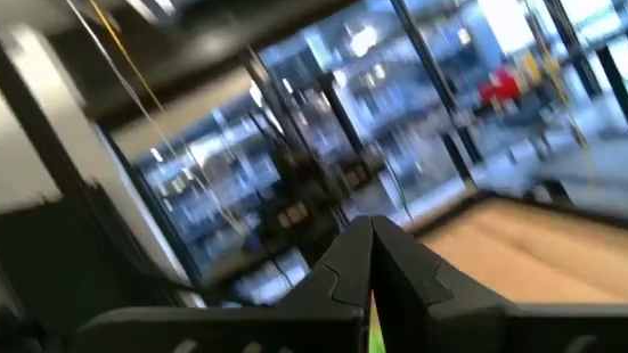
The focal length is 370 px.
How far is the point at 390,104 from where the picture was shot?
2.90 metres

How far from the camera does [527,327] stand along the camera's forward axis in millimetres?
34

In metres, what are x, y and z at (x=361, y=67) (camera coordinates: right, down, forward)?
(0.376, -0.847, 2.848)

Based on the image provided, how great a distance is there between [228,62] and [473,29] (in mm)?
1897

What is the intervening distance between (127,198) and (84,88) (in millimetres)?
806

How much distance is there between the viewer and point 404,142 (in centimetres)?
295.4

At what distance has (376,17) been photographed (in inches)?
109.21

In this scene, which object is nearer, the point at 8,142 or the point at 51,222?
the point at 51,222

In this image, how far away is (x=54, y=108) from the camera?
243.0 cm

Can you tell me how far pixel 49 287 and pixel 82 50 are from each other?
1589 mm

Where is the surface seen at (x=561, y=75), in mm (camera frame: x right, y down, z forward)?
(1976, -806, 2800)

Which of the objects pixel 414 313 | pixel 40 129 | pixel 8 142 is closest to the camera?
pixel 414 313

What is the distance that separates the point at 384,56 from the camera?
9.307 ft

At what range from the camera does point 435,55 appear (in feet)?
9.29

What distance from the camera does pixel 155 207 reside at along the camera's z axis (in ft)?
9.13

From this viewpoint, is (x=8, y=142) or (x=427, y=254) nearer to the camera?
(x=427, y=254)

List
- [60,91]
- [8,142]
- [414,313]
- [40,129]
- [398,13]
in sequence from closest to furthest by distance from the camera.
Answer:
[414,313] → [40,129] → [8,142] → [60,91] → [398,13]

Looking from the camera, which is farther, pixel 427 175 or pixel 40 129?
pixel 427 175

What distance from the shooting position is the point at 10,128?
2320 mm

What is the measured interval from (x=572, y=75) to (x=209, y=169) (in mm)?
2948

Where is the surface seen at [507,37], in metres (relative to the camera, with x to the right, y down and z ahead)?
(1.535, -1.107, 2.802)

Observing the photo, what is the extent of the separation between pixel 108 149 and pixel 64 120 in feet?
1.00

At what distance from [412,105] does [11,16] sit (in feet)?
8.61
